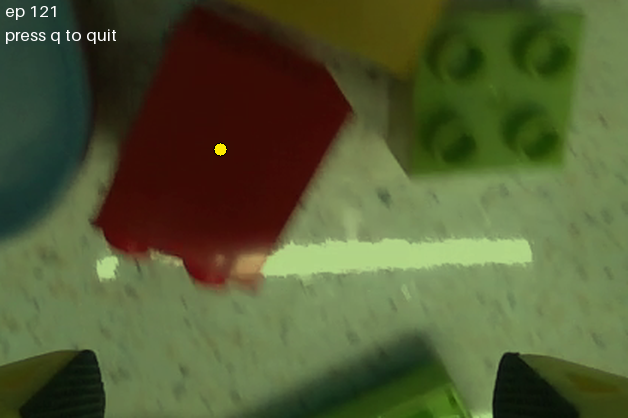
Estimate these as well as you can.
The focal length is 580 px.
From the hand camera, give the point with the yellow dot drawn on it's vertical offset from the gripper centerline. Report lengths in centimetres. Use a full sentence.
Relative to where the jaws point in the wrist view, the point with the yellow dot drawn on it is 3.3 cm up.

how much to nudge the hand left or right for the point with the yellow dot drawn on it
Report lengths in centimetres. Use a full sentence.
Compared with the fingertips, the point with the yellow dot drawn on it sits off to the side by 1.3 cm to the left.

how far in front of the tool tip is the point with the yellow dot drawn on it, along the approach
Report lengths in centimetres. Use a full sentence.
Moving straight along its axis, the tool tip reaches the level of the point with the yellow dot drawn on it after 1.7 cm.

